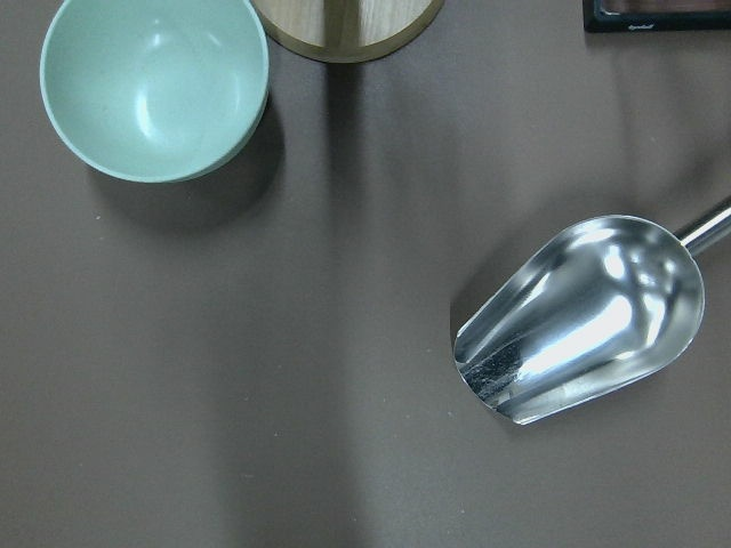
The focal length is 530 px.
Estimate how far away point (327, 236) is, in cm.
35.4
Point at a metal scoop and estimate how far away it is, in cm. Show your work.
Location: (602, 307)
Endpoints: (458, 368), (694, 263)
Apparent span = √((694 − 458)² + (368 − 263)²) = 258 px
Real span ≈ 15.1 cm
Distance = focal length × real span ÷ apparent span = 530 × 15.1 ÷ 258 = 31.0 cm
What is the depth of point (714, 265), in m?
0.343
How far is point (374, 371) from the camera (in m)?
0.348
